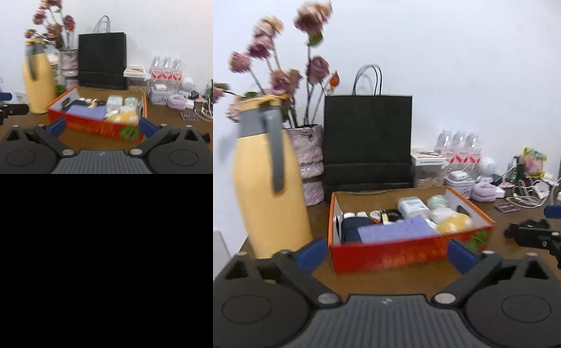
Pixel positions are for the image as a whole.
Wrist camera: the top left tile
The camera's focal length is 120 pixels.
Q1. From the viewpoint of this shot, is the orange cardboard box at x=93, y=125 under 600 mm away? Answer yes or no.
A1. Yes

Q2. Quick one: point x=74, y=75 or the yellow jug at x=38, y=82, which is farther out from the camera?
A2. Point x=74, y=75

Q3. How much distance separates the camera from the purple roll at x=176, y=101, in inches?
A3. 17.9 in

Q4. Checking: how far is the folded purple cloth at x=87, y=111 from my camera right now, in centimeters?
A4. 40.4 cm

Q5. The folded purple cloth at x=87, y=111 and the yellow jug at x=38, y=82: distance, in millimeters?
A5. 223 mm

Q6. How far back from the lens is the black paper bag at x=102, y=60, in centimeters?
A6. 55.9 cm

